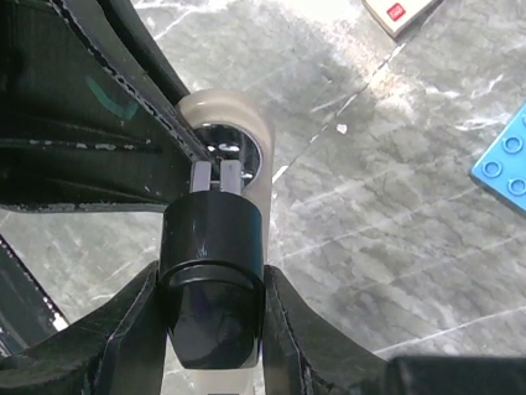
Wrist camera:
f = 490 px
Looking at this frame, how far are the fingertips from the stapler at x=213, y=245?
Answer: 0.034 metres
